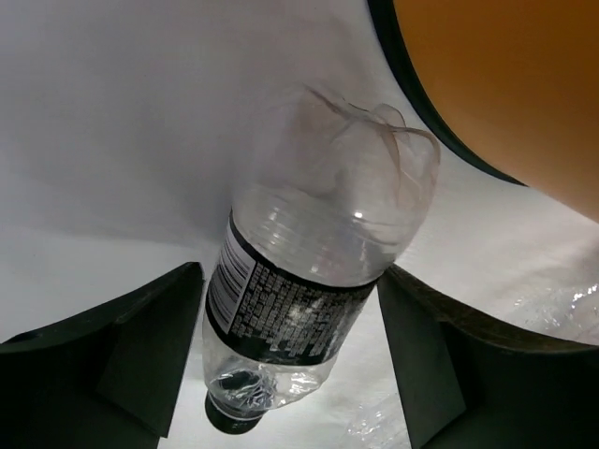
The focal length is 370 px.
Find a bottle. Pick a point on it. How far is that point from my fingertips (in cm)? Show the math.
Where the fingertips would meet: pixel (287, 269), depth ≈ 14.9 cm
Bottle: pixel (333, 196), depth ≈ 11.0 cm
Ahead = object depth - fingertip depth = 11.0 - 14.9 = -3.9 cm
Right of the fingertips ≈ 1.5 cm
Down from the fingertips ≈ -2.6 cm
Total distance = √(ahead² + right² + down²) = √((-3.9)² + 1.5² + (-2.6)²) = 4.9 cm
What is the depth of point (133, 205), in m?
0.148
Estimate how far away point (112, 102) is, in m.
0.129
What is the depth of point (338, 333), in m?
0.130
